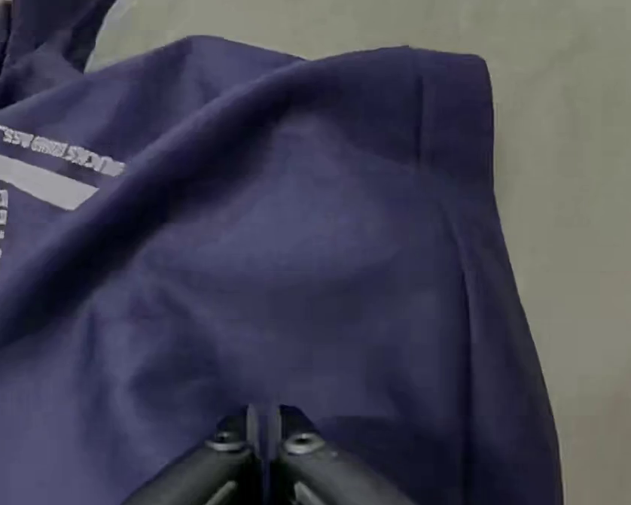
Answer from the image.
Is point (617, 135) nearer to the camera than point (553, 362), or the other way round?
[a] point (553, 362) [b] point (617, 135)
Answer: a
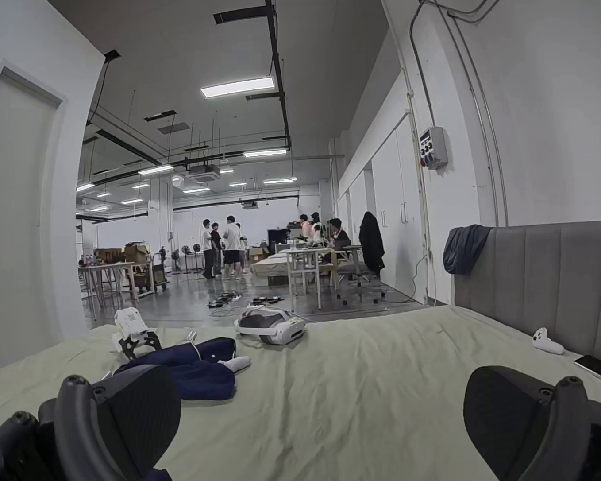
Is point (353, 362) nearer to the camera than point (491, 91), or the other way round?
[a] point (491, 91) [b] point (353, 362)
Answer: b
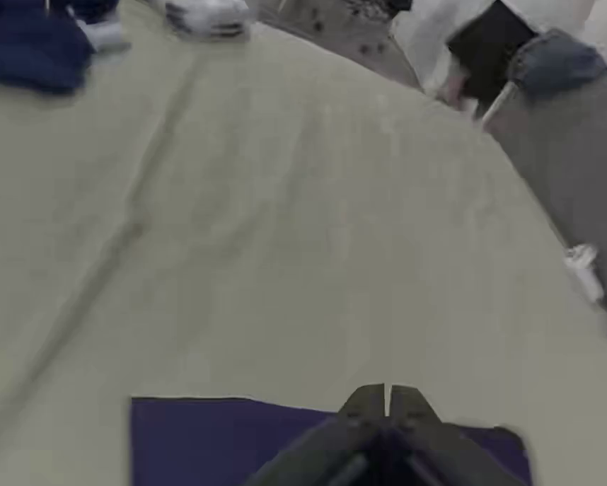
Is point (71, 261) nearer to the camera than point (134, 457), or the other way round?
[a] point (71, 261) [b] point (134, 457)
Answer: b
